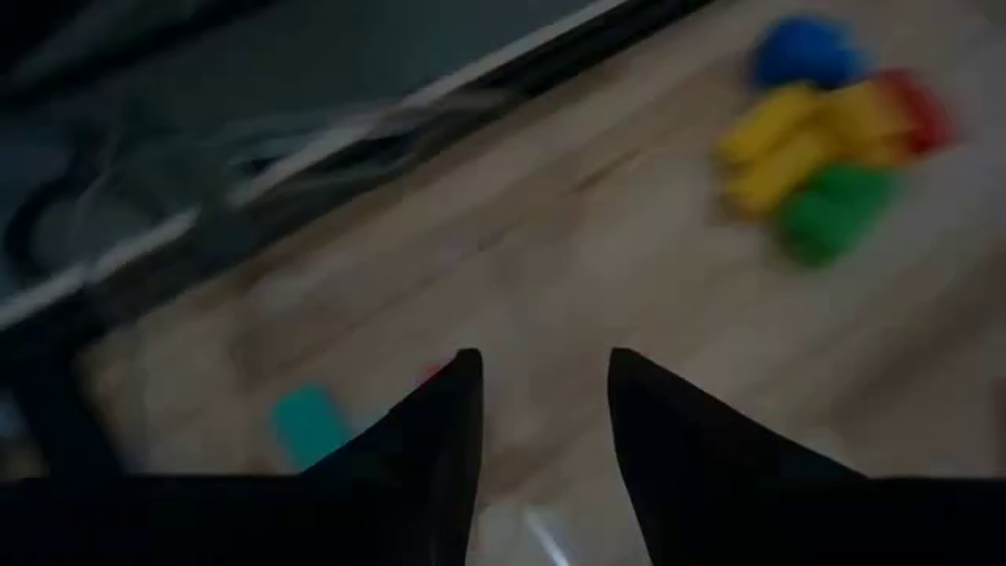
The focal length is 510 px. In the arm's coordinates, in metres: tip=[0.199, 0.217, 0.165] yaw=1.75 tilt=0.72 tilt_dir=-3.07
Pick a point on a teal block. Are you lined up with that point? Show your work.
Teal block: at (308, 423)
Spot straight below the gripper: (496, 440)
Error right in the image ~ -0.091 m
Error up in the image ~ 0.005 m
Image right, in the arm's axes = (cos(yaw), sin(yaw)) = (cos(1.75), sin(1.75)) = (-0.178, 0.984)
Image up, in the arm's axes = (-sin(yaw), cos(yaw)) = (-0.984, -0.178)
Move = error right * image right + error up * image up = -0.091 * (-0.178, 0.984) + 0.005 * (-0.984, -0.178) = (0.011, -0.090) m
Goal = tip + move = (0.199, 0.217) + (0.011, -0.090) = (0.210, 0.127) m
Length of the move = sqrt(0.011**2 + (-0.090)**2) = 0.091 m
Lined up (within 0.02 m)? 0.091 >= 0.02, so no
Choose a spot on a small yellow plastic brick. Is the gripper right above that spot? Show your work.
Small yellow plastic brick: at (791, 102)
Spot straight below the gripper: (496, 440)
Error right in the image ~ 0.182 m
Error up in the image ~ 0.203 m
Image right, in the arm's axes = (cos(yaw), sin(yaw)) = (cos(1.75), sin(1.75)) = (-0.178, 0.984)
Image up, in the arm's axes = (-sin(yaw), cos(yaw)) = (-0.984, -0.178)
Move = error right * image right + error up * image up = 0.182 * (-0.178, 0.984) + 0.203 * (-0.984, -0.178) = (-0.232, 0.143) m
Goal = tip + move = (0.199, 0.217) + (-0.232, 0.143) = (-0.033, 0.360) m
Length of the move = sqrt((-0.232)**2 + 0.143**2) = 0.273 m
Lined up (within 0.02 m)? 0.273 >= 0.02, so no
